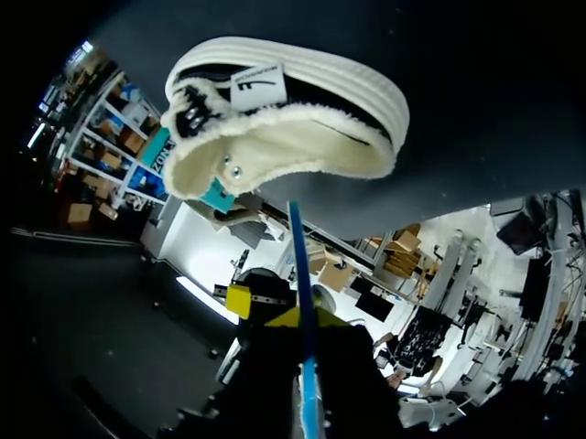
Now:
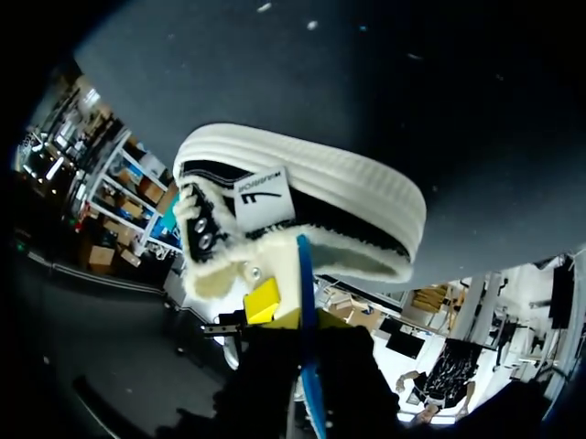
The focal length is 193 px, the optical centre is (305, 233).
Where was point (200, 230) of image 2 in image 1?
[190, 117]
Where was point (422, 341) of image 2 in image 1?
[391, 305]
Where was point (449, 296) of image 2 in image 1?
[421, 265]
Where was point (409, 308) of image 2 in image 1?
[381, 270]
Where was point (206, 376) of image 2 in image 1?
[182, 330]
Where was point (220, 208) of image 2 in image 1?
[213, 96]
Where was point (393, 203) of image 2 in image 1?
[379, 95]
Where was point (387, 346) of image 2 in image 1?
[357, 305]
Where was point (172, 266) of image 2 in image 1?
[149, 217]
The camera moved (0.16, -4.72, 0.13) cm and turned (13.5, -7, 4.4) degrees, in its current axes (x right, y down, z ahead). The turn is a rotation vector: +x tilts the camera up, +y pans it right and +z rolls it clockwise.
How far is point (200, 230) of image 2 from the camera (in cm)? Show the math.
Same point in image 1: (190, 117)
Lens distortion: too large to triangulate
Estimated depth ≈ 12.0 cm
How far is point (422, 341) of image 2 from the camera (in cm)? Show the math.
Same point in image 1: (391, 305)
Lens distortion: too large to triangulate
Estimated depth ≈ 217.8 cm
